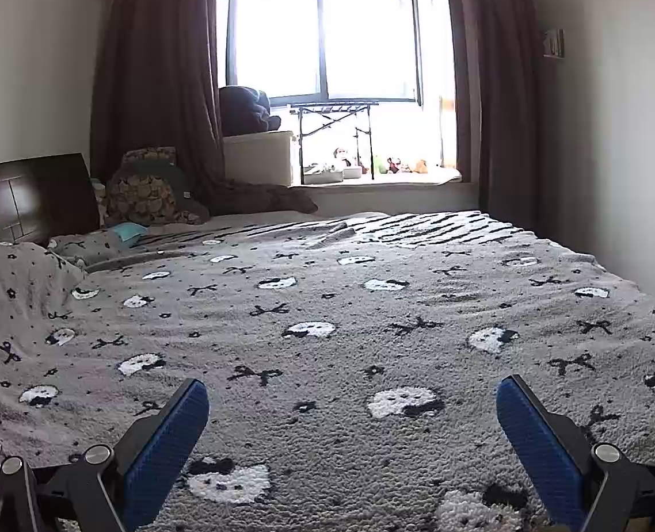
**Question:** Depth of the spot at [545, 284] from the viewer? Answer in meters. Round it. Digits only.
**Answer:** 0.70

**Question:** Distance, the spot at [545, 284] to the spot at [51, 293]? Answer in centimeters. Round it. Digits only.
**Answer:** 126

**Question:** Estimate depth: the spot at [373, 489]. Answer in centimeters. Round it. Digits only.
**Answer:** 29

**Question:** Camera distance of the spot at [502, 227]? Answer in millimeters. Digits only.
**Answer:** 1224

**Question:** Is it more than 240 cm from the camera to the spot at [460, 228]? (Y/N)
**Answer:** N

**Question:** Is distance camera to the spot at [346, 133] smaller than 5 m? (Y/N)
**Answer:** Y

